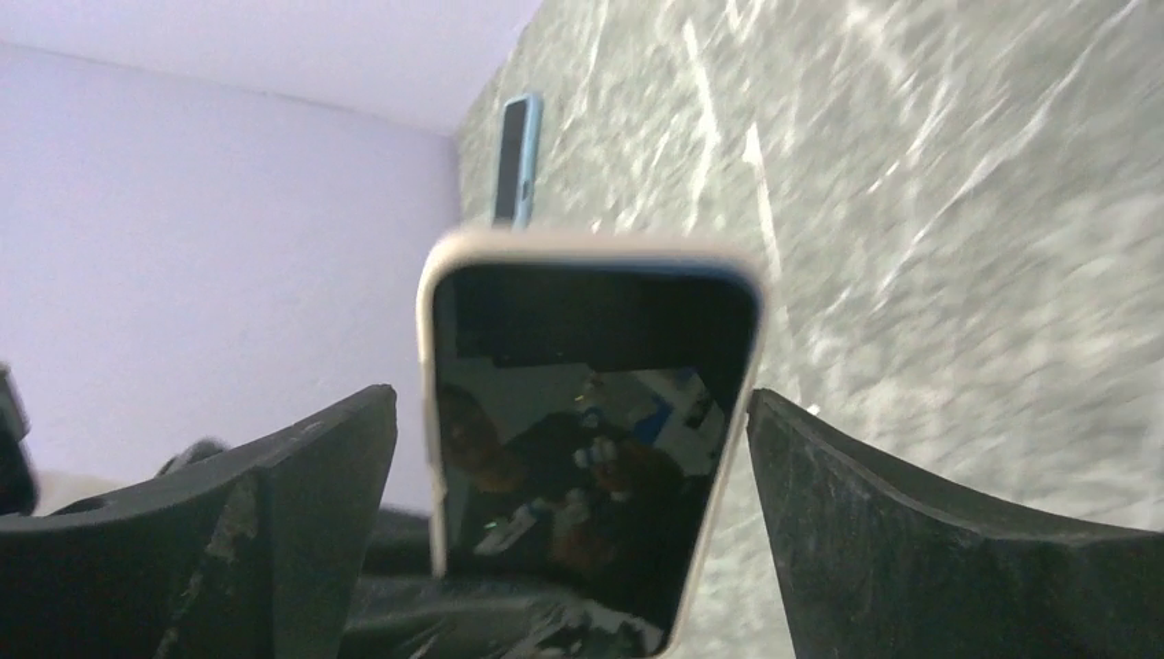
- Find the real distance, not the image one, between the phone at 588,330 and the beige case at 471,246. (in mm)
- 30 millimetres
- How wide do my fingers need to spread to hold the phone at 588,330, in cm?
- 7.7 centimetres
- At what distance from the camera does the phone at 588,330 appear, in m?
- 0.126 metres
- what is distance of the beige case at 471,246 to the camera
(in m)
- 0.116 metres
